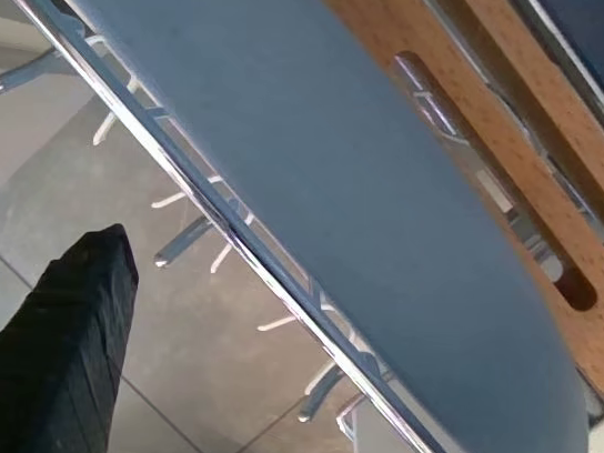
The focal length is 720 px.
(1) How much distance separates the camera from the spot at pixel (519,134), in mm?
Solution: About 156 mm.
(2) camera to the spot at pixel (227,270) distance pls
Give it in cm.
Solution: Approximately 79.7 cm.
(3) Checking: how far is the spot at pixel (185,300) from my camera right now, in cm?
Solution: Roughly 80.4 cm from the viewpoint.
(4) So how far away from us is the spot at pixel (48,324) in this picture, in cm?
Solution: It's roughly 9.7 cm from the lens.
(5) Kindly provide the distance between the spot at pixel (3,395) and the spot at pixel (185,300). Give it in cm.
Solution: It's about 72.8 cm.
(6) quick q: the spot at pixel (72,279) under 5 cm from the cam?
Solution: No
